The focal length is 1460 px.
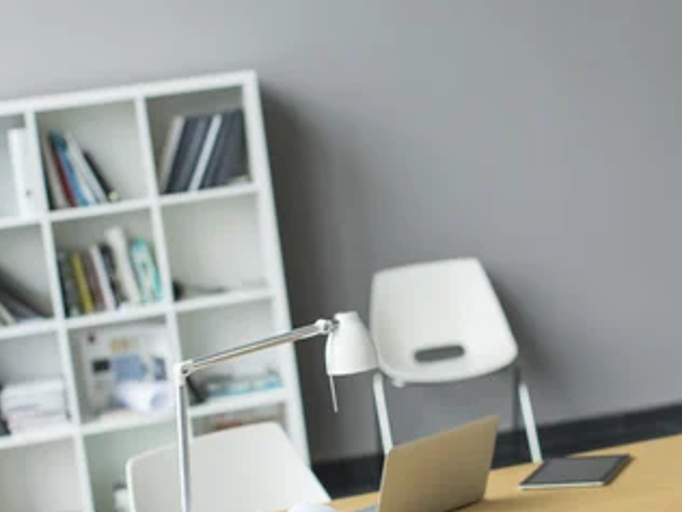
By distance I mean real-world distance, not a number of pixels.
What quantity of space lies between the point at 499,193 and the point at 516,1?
31.2 inches

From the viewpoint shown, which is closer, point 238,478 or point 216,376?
point 238,478

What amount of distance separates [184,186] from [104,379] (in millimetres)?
814

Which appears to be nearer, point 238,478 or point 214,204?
point 238,478

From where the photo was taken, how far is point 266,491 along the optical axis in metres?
3.39

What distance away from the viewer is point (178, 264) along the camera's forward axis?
5.81 m

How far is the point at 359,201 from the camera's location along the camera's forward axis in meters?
5.96

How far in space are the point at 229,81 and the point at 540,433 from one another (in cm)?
196

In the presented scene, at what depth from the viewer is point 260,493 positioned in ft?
11.1

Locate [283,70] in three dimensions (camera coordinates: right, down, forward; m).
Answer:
(-0.23, -0.74, 5.87)

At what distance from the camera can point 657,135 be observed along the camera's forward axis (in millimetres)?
6151

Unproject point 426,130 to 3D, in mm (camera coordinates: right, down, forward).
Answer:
(348, -511, 5983)

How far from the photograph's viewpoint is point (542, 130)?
239 inches

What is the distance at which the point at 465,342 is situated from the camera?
226 inches

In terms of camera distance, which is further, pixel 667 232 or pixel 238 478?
pixel 667 232

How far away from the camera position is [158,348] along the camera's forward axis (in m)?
5.74

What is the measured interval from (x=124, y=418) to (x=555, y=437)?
1816 mm

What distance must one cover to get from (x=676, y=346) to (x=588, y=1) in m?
1.52

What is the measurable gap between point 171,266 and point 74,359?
0.51 meters

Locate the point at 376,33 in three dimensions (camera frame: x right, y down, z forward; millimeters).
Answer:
(144, -894, 5913)

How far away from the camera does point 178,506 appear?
3263 millimetres
